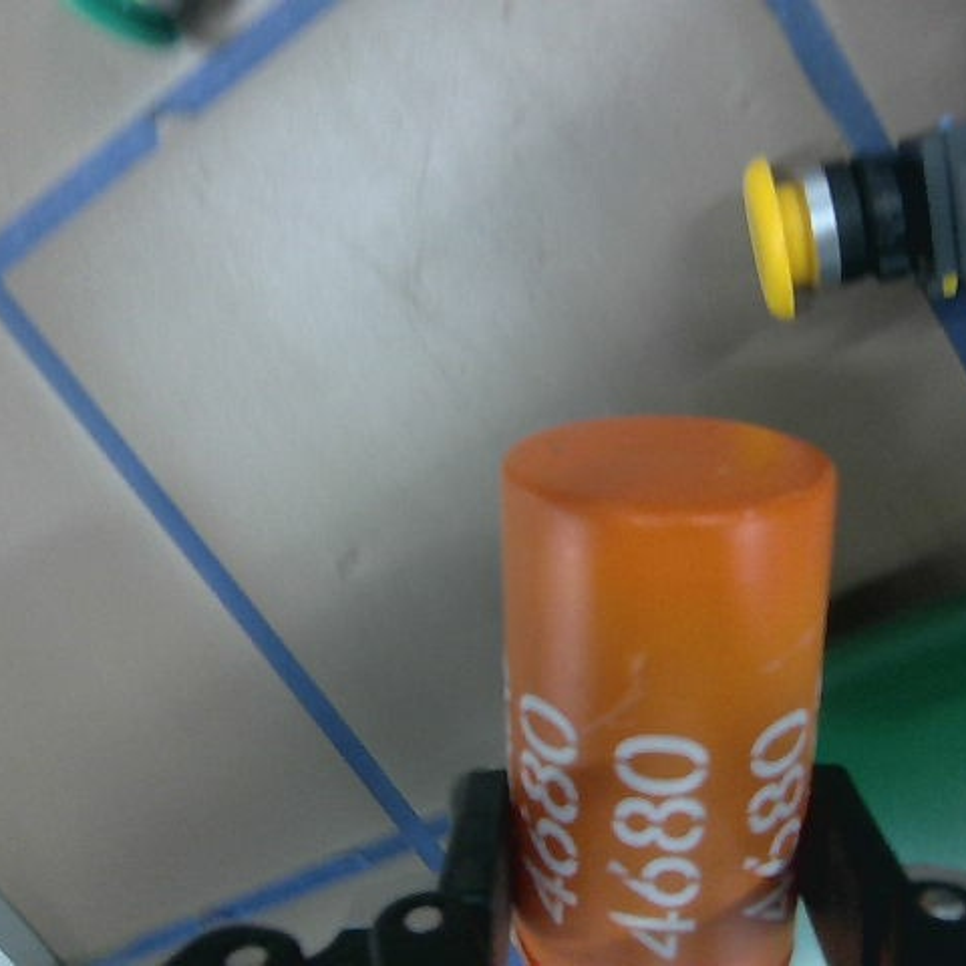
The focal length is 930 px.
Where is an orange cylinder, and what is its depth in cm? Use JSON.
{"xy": [665, 685], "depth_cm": 11.0}
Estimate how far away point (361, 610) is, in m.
0.305
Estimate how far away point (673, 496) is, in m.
0.108
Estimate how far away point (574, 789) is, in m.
0.120
